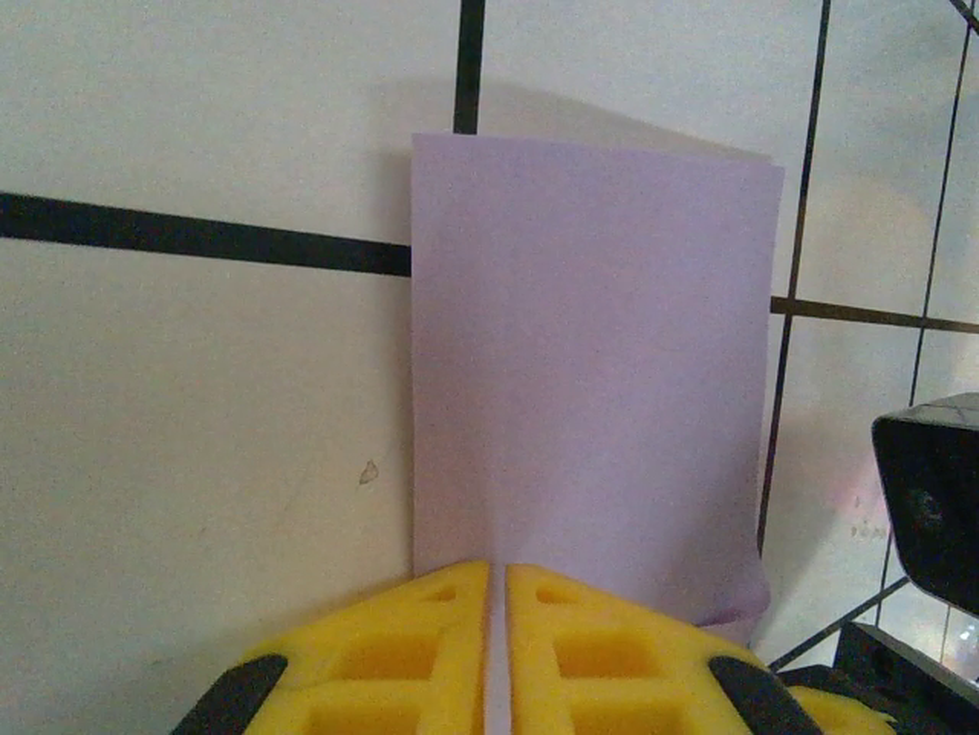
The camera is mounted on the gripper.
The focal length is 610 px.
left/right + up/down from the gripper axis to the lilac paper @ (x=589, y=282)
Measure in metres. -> Right 0.016 m, up 0.041 m.
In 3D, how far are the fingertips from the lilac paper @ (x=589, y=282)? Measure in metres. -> About 0.052 m.
